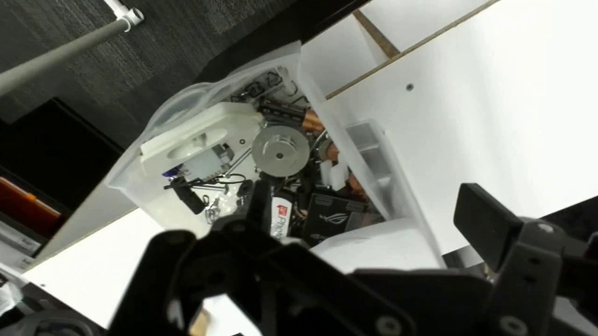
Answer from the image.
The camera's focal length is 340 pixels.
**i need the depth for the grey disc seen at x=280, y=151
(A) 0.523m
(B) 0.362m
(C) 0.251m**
C

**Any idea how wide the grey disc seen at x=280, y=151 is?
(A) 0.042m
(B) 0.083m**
A

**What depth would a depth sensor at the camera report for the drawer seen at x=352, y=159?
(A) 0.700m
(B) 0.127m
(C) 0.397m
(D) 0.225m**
D

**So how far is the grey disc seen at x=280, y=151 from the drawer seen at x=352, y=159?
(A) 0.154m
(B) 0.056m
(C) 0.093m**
B

